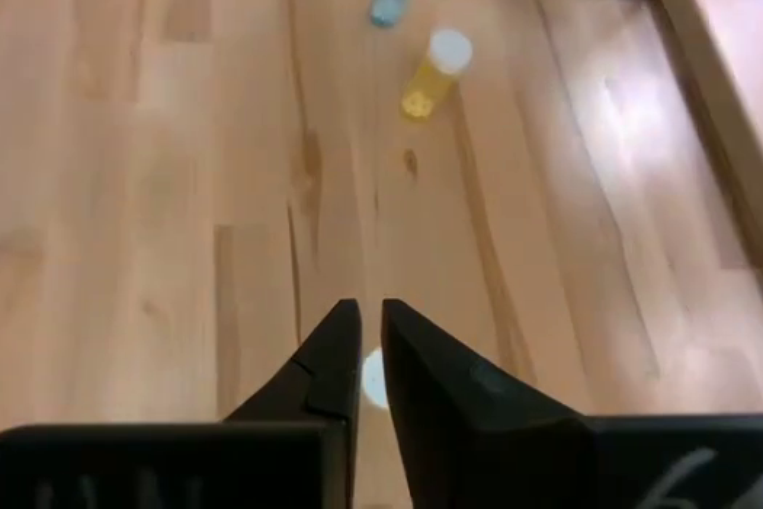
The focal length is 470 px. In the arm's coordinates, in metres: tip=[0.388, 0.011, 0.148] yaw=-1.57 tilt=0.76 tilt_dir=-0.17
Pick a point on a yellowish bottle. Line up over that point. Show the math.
Yellowish bottle: pixel (448, 57)
Where the gripper would land: (307, 387)
Offset right in the picture ~ 0.070 m
Offset up in the picture ~ 0.180 m
Picture right, in the arm's axes = (cos(yaw), sin(yaw)) = (cos(-1.57), sin(-1.57)) = (0.001, -1.000)
Picture up, in the arm's axes = (-sin(yaw), cos(yaw)) = (1.000, 0.001)
Move = offset right * picture right + offset up * picture up = 0.070 * (0.001, -1.000) + 0.180 * (1.000, 0.001) = (0.180, -0.070) m
Target = tip + move = (0.388, 0.011) + (0.180, -0.070) = (0.568, -0.059) m
Distance to move = sqrt(0.180**2 + (-0.070)**2) = 0.193 m
Lined up to begin with (within 0.02 m)? 0.193 >= 0.02, so no
